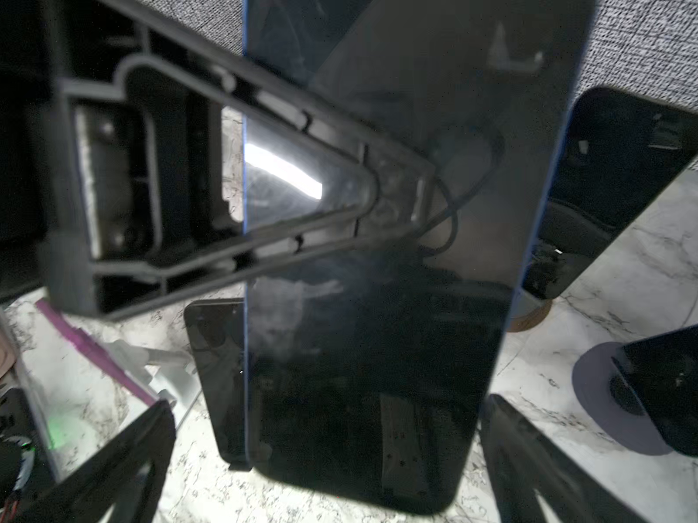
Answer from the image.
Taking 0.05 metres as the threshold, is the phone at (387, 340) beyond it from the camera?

yep

